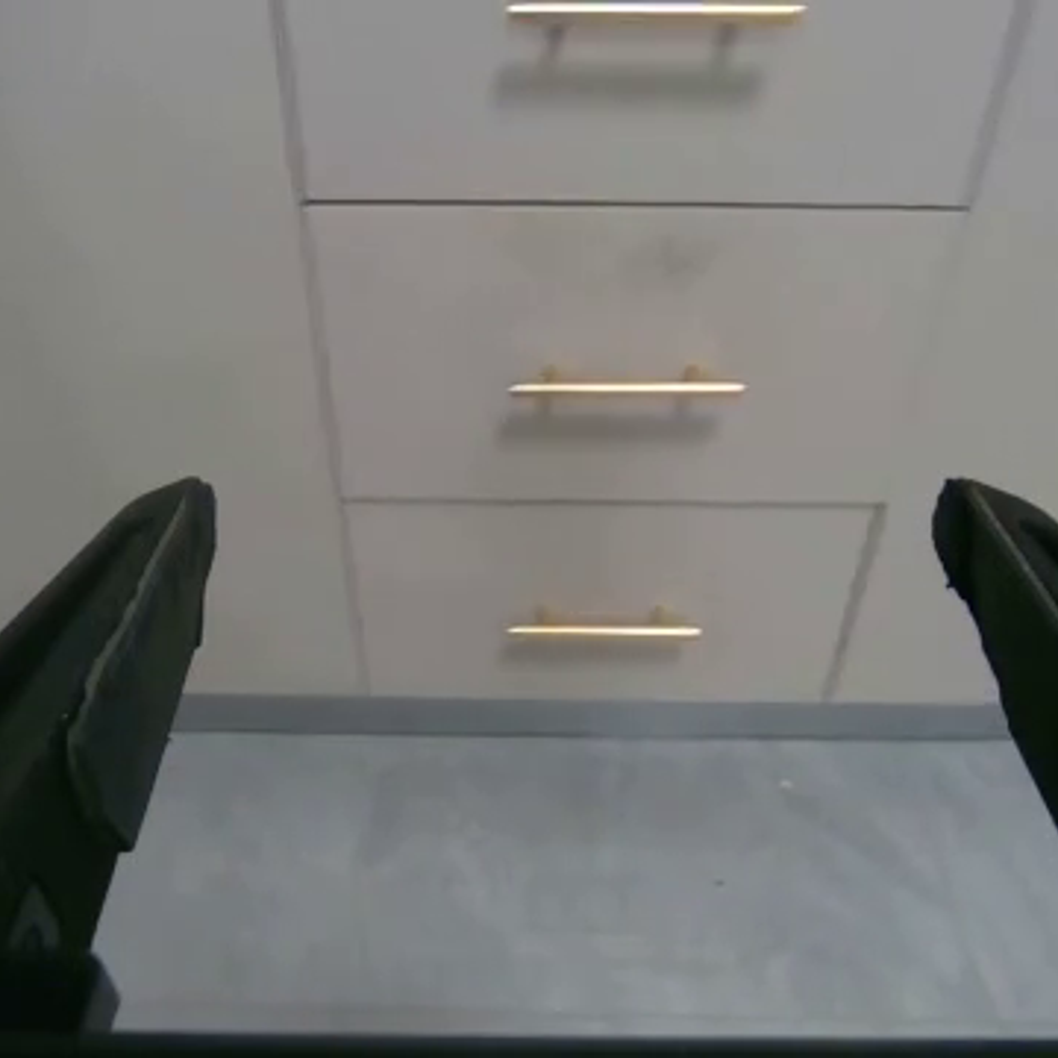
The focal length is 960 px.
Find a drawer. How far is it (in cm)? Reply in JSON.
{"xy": [745, 571], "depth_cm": 71.9}
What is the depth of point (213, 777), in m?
0.893
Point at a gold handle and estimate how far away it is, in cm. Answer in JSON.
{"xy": [551, 627], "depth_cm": 74.7}
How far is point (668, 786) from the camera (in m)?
0.868
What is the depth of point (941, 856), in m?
0.802
